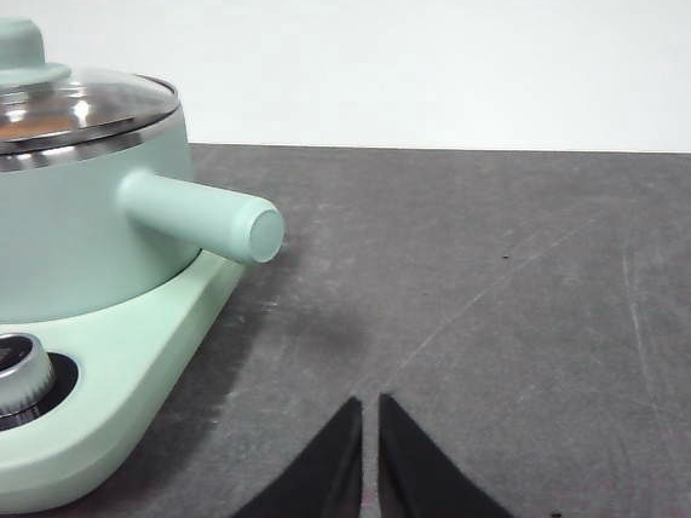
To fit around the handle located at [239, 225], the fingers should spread 2.7 cm.
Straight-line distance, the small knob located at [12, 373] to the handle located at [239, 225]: 10.8 cm.
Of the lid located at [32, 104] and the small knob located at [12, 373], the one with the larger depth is the lid.
